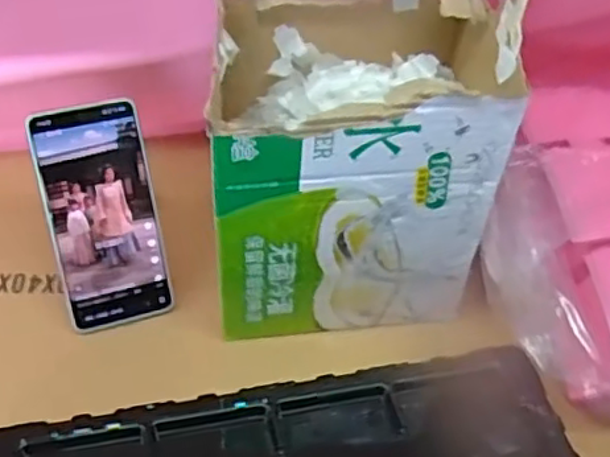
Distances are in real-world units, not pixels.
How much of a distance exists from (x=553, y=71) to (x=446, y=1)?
0.20 metres

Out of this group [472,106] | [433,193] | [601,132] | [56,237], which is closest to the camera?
[472,106]

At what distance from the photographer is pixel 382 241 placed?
0.51 m

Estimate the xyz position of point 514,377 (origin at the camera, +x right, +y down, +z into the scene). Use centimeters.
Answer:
(14.5, 10.3, 52.7)

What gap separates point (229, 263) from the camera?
0.50 m

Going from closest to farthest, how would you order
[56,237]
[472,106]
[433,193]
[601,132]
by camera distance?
[472,106], [433,193], [56,237], [601,132]

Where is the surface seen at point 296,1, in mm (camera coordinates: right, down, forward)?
(-6, -153, 505)

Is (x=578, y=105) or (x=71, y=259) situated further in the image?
(x=578, y=105)

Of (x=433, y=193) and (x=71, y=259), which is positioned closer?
(x=433, y=193)

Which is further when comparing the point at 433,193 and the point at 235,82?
the point at 235,82

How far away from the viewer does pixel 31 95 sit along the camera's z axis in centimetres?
65.3

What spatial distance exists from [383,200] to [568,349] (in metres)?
0.17

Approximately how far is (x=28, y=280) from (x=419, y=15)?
370 millimetres

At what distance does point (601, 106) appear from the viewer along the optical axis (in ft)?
2.04

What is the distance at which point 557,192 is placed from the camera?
0.55 m

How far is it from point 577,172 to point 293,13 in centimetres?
23.6

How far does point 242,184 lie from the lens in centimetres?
44.9

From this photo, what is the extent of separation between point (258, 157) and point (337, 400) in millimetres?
186

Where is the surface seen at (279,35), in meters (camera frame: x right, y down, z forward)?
(-0.019, -0.139, 0.537)

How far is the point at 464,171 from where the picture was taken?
474mm

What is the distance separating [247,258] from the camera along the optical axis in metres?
0.50

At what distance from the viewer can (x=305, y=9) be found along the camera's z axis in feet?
1.67

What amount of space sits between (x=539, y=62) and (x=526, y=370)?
28.9 cm
